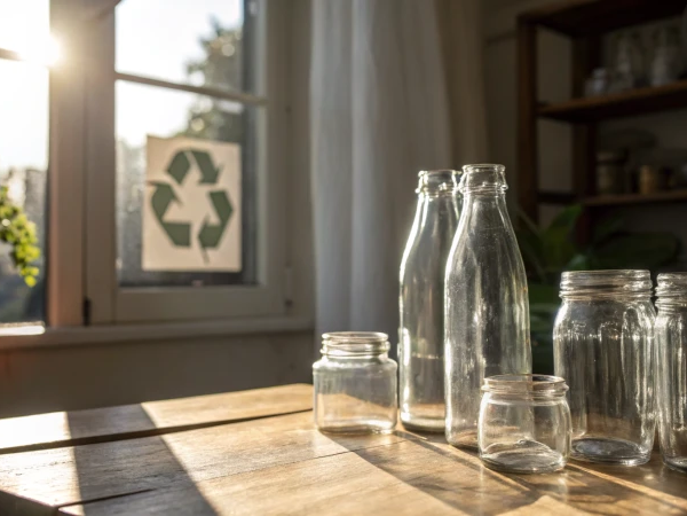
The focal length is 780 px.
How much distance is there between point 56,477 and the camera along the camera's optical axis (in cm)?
70

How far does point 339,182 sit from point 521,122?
0.74 m

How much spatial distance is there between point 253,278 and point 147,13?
813 mm

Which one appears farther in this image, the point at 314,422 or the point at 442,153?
the point at 442,153

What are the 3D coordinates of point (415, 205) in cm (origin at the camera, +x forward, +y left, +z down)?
(212, -19, -14)

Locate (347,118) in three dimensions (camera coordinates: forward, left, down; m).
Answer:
(2.15, -0.01, -0.38)

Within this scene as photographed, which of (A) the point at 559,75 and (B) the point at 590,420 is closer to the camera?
(B) the point at 590,420

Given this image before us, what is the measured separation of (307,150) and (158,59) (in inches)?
20.8

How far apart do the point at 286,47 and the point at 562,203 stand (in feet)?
3.44

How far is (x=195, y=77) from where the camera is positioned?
2247 millimetres

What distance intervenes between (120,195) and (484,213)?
4.71 ft

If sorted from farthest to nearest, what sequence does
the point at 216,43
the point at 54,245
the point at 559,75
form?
the point at 559,75, the point at 216,43, the point at 54,245

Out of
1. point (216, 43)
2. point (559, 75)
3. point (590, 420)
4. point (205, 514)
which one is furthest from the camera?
point (559, 75)

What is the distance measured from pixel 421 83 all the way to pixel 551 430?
1.63 meters

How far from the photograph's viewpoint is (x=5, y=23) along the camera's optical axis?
1.84 meters

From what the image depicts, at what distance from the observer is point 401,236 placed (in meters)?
2.11

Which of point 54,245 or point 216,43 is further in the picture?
point 216,43

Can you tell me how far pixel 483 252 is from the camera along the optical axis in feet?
2.68

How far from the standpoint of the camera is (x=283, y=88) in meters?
2.45

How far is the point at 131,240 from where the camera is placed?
2077 mm

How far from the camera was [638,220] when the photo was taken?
2724mm

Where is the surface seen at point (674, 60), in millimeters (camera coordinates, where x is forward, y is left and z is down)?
(2384, -1010, -602)

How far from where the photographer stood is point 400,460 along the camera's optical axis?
2.54 feet
